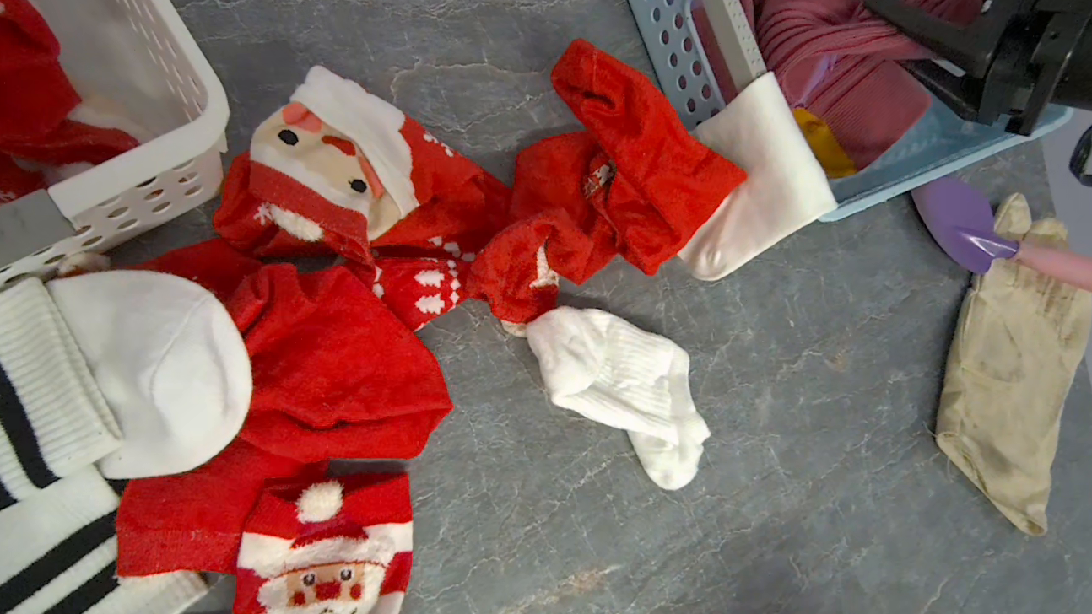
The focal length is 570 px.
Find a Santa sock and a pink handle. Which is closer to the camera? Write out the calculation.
Santa sock: pixel (324, 556), depth: about 25.7 cm
Pink handle: pixel (1061, 264), depth: about 46.5 cm
Compare the depths: 25.7 < 46.5
Answer: Santa sock
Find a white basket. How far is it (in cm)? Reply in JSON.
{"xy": [132, 60], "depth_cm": 26.5}
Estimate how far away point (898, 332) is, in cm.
43.1
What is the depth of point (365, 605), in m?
0.259
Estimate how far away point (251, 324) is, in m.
0.237
